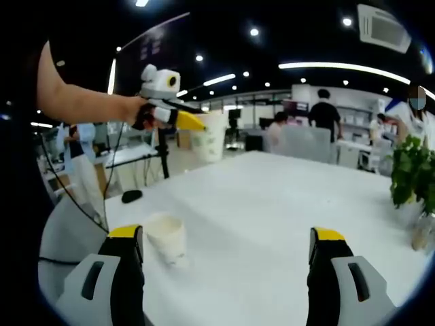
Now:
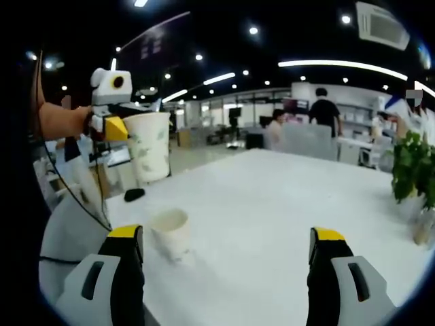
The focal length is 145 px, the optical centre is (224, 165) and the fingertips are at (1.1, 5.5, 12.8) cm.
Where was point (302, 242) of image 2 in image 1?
[302, 244]
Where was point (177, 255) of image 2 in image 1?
[171, 259]
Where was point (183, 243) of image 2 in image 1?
[177, 248]
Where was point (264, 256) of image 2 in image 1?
[261, 259]
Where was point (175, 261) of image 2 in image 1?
[169, 264]
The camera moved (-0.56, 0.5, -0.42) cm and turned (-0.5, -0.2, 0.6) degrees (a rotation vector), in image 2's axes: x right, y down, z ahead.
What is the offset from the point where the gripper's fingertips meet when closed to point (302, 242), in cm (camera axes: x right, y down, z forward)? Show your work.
Same point in image 1: (302, 244)
Lens distortion: too large to triangulate
Depth ≈ 26.6 cm
Right of the camera ≈ 18.3 cm
Down from the camera ≈ 18.2 cm
From the fingertips = (right, down, depth) - fingertips = (18.3, 18.2, 26.6) - (1.1, 5.5, 12.8) = (17.2, 12.7, 13.8) cm
Would the fingertips close on that exact spot? no
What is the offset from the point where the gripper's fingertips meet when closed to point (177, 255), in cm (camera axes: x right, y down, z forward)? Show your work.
Same point in image 1: (171, 259)
Lens distortion: too large to triangulate
Depth ≈ 21.9 cm
Right of the camera ≈ -8.8 cm
Down from the camera ≈ 16.8 cm
From the fingertips = (right, down, depth) - fingertips = (-8.8, 16.8, 21.9) - (1.1, 5.5, 12.8) = (-9.9, 11.3, 9.1) cm
Would the fingertips close on that exact spot? no
